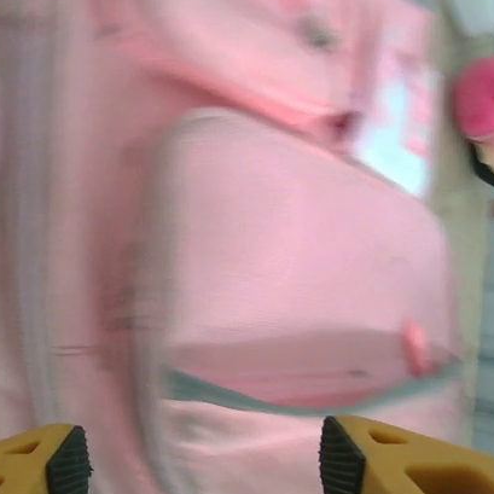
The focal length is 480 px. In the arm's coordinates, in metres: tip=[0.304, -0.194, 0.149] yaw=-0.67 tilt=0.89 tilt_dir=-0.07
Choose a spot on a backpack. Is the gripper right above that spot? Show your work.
Backpack: pixel (222, 227)
Spot straight below the gripper: (88, 402)
Error right in the picture ~ 0.051 m
Error up in the picture ~ 0.049 m
Picture right, in the arm's axes = (cos(yaw), sin(yaw)) = (cos(-0.67), sin(-0.67)) = (0.784, -0.621)
Picture up, in the arm's axes = (-sin(yaw), cos(yaw)) = (0.621, 0.784)
Move = error right * picture right + error up * picture up = 0.051 * (0.784, -0.621) + 0.049 * (0.621, 0.784) = (0.070, 0.007) m
Target = tip + move = (0.304, -0.194) + (0.070, 0.007) = (0.374, -0.187) m
Length of the move = sqrt(0.070**2 + 0.007**2) = 0.070 m
Lined up (within 0.02 m)? 0.070 >= 0.02, so no
